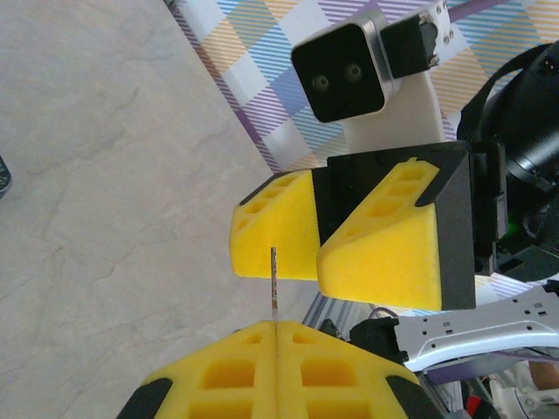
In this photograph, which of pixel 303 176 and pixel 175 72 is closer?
pixel 303 176

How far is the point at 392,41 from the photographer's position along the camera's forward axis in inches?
5.65

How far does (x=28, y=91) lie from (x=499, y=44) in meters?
0.717

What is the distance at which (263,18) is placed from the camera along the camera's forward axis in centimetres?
72.5

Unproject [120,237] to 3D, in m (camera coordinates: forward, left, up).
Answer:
(0.385, 0.173, -0.031)

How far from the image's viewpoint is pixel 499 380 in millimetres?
1248

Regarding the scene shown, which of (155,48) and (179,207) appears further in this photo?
(155,48)

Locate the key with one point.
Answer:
[274, 281]

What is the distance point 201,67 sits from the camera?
28.22 inches

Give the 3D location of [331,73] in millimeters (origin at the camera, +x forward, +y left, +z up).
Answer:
(162, -27, 65)

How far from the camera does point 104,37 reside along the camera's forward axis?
0.522m

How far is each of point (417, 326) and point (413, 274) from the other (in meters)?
0.411

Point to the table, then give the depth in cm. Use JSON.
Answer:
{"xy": [106, 175], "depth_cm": 40.9}

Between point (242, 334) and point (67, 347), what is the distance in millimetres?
289

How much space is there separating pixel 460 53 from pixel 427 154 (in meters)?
0.610

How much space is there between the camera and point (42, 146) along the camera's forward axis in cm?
36.2

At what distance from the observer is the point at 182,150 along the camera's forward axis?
542 mm

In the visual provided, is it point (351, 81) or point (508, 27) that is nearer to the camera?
point (351, 81)

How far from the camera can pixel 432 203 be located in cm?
10.3
